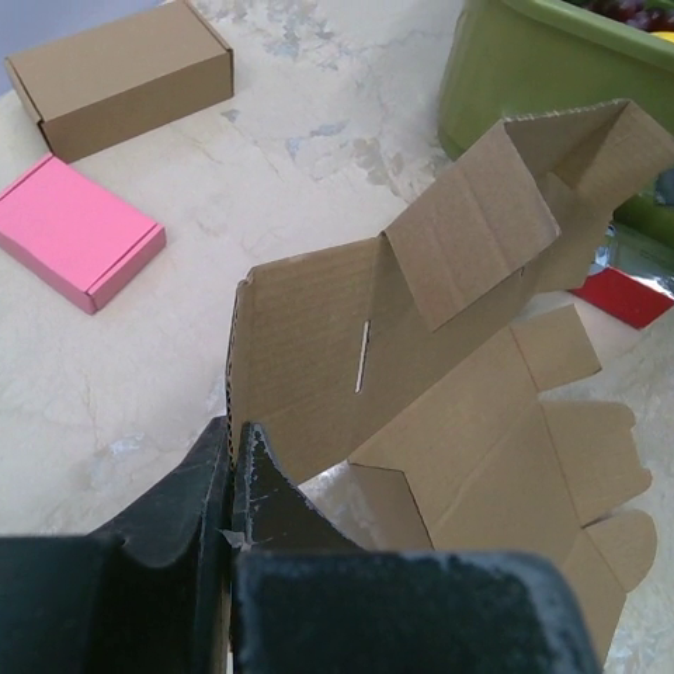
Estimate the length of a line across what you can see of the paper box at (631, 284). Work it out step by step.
True size ≈ 6.3 cm
Endpoints: (614, 316), (655, 241)
Size in the image = sqrt((655 - 614)^2 + (316 - 241)^2) = 85 px
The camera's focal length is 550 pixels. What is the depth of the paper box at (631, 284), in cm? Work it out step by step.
Distance from the camera = focal length * true size / size in the image = 550 * 6.3 / 85 = 40.8 cm
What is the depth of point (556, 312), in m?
0.34
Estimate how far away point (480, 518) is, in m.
0.26
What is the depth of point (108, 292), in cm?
41.8
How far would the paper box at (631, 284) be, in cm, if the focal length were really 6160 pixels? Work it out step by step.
Distance from the camera = focal length * true size / size in the image = 6160 * 6.3 / 85 = 456.6 cm
